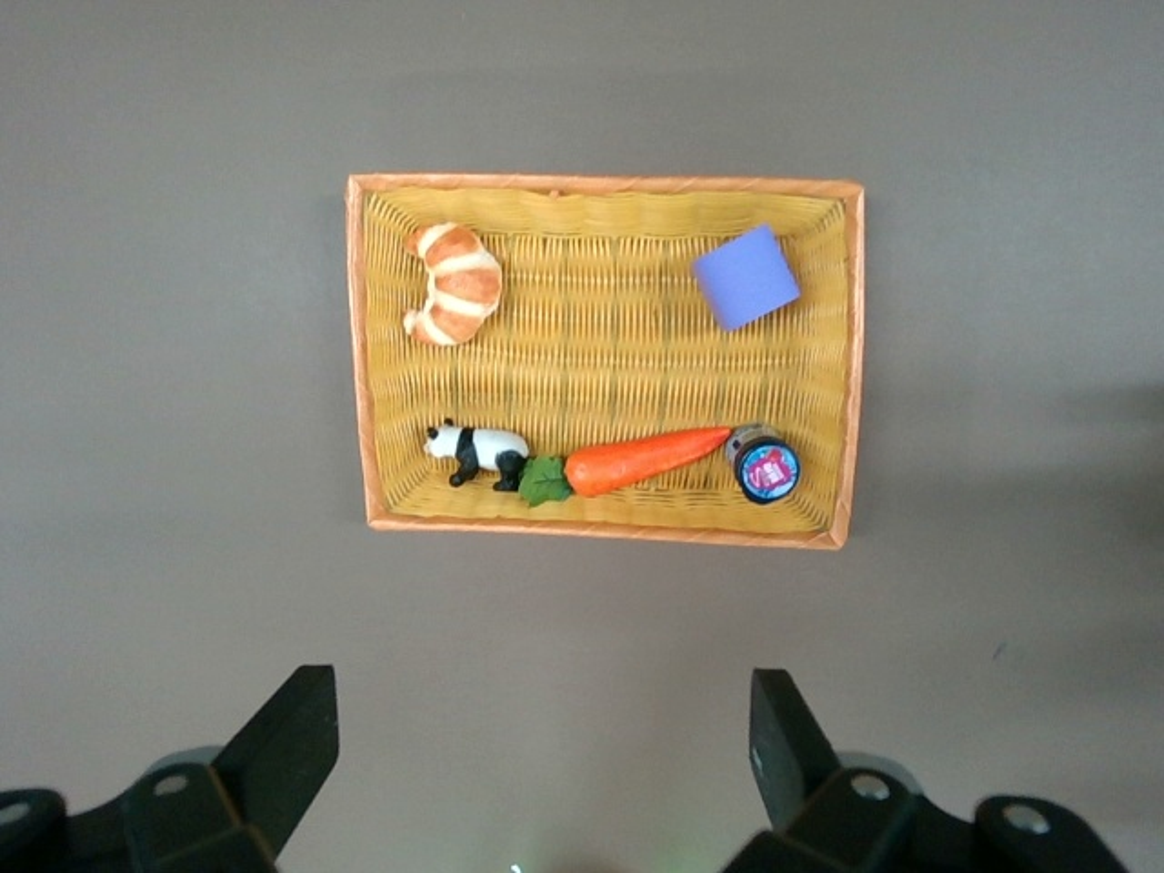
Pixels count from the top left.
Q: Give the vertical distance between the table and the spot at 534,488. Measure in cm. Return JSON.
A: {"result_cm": 4.2}
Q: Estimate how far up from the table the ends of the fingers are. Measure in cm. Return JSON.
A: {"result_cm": 47.1}
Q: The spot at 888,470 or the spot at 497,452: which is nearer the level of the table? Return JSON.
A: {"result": "spot at 888,470"}
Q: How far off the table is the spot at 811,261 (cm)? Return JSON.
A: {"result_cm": 2.5}
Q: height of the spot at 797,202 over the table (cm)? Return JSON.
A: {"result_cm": 5.1}
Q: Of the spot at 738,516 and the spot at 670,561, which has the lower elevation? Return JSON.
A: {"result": "spot at 670,561"}
